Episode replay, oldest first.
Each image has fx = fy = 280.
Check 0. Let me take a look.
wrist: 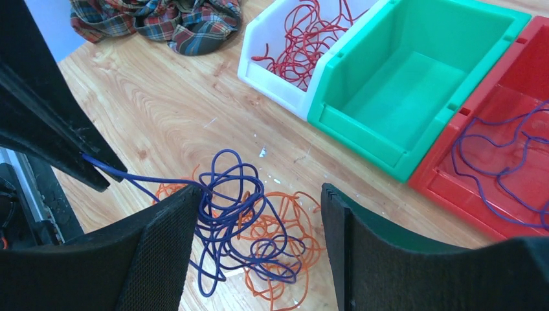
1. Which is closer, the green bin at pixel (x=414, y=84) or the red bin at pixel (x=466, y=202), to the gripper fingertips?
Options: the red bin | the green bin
the red bin
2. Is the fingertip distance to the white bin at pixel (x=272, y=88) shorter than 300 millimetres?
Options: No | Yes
Yes
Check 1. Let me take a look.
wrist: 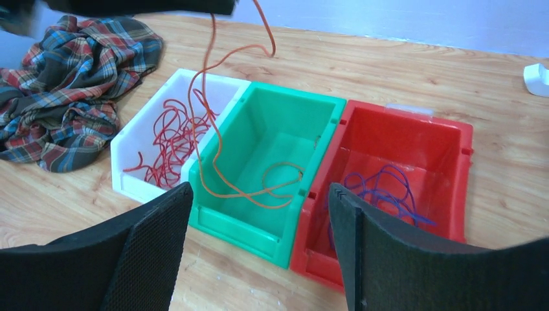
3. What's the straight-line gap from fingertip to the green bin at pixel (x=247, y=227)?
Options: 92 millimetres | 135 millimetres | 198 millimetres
135 millimetres
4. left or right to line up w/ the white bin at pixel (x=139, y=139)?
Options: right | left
left
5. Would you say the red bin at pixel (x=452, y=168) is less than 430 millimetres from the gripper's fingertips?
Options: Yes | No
Yes
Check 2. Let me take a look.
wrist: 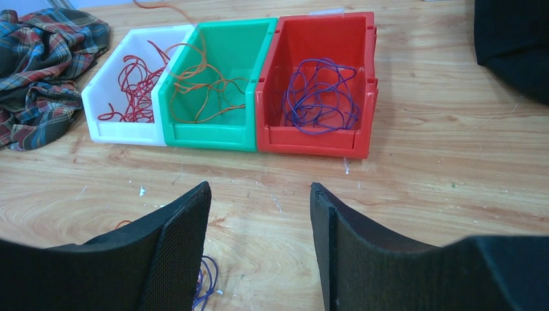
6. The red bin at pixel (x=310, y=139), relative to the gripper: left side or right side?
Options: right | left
right
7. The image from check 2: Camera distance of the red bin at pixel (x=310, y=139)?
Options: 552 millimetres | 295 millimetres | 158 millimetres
295 millimetres
